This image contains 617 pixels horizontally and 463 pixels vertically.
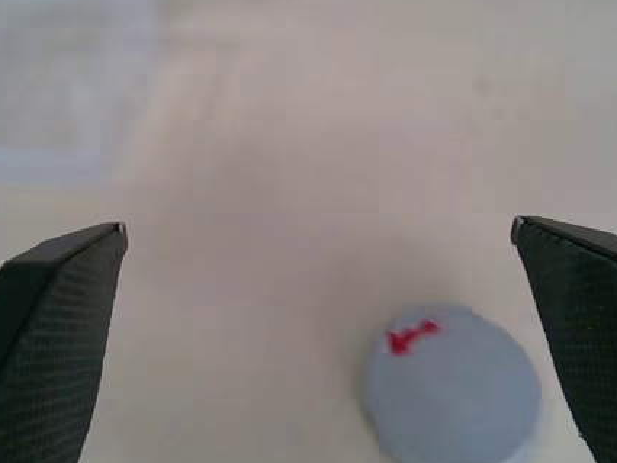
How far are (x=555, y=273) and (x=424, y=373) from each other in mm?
75

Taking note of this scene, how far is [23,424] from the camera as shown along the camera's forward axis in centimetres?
6.3

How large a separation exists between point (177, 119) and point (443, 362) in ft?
0.494

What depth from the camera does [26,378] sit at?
0.063 metres

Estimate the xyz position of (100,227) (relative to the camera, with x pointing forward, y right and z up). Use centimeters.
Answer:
(9.8, -3.6, 0.1)

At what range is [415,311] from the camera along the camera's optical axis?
171mm

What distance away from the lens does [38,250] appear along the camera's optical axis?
0.082 m

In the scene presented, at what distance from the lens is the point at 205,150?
23.3cm

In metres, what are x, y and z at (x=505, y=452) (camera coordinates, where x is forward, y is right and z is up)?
(0.149, 0.049, -0.055)

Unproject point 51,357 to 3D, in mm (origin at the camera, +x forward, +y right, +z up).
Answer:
(70, -32, -16)

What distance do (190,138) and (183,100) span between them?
0.023 m

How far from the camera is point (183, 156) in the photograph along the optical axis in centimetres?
23.2

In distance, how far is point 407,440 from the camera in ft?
0.508

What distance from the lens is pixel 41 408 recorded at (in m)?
0.067

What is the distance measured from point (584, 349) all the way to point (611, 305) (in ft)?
0.033

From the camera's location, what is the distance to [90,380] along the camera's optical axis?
8.4 cm
